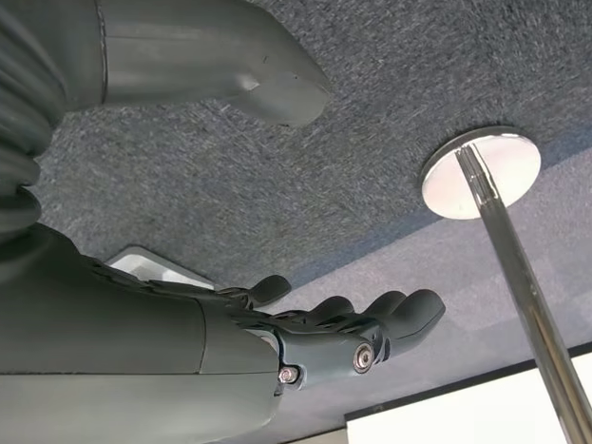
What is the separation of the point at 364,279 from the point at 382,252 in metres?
0.157

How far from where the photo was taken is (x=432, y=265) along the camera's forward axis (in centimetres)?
132.3

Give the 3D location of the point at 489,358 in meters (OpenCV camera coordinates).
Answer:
(1.005, 0.710, 2.027)

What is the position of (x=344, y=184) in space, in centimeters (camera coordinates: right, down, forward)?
(12.2, -9.1, 100.9)

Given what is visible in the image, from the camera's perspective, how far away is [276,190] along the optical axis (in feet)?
3.307

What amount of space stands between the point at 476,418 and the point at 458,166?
173.5cm

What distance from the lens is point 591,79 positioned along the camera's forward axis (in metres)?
0.821

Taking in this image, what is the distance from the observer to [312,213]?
3.553ft

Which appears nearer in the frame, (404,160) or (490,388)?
(404,160)

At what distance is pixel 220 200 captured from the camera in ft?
3.354

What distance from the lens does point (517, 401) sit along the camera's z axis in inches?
79.19

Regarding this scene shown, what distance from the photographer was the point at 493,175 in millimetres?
969

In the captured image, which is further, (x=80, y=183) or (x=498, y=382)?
(x=498, y=382)

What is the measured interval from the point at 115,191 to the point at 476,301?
1.313m

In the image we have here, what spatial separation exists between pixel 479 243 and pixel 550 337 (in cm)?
57.7

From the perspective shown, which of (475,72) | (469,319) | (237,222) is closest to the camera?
(475,72)

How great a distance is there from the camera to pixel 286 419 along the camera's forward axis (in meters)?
2.503

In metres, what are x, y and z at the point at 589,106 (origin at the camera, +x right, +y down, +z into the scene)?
(0.666, -0.262, 0.874)

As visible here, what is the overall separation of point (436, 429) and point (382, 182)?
1.797 m

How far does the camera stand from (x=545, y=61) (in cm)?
78.3

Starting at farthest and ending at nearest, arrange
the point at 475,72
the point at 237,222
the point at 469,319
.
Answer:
the point at 469,319
the point at 237,222
the point at 475,72

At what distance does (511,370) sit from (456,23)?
79.32 inches

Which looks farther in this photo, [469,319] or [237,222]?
[469,319]
